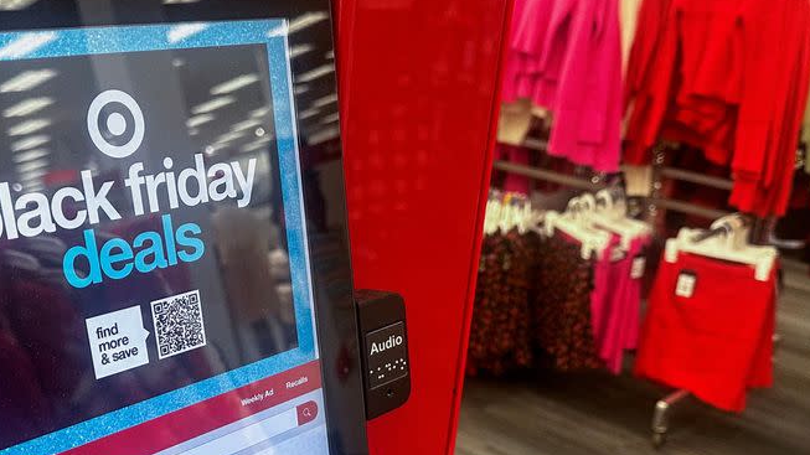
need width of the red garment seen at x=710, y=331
Roughly 1.2 feet

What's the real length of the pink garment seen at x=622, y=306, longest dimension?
Roughly 1.2 feet

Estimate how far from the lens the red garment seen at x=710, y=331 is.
Roughly 11.9 feet

